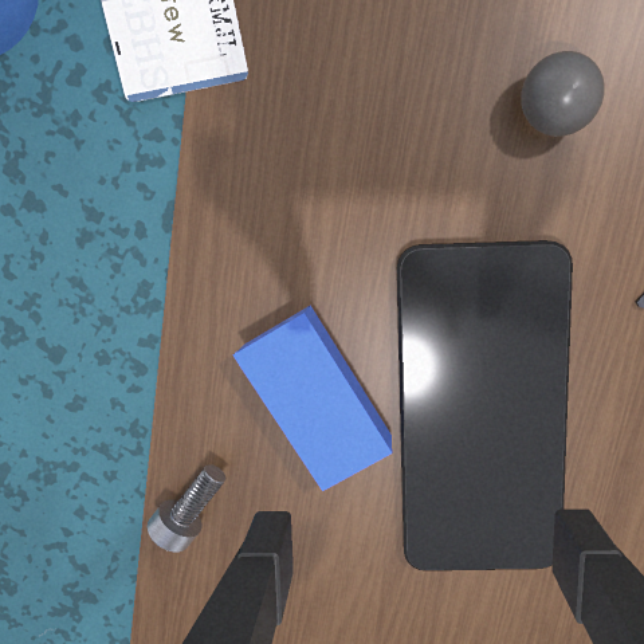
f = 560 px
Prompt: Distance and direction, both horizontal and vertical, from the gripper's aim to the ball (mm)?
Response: right 58 mm and up 120 mm

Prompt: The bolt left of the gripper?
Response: yep

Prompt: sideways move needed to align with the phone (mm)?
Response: right 38 mm

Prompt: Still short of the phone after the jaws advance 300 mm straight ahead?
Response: nope

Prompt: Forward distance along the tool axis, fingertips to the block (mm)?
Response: 113 mm

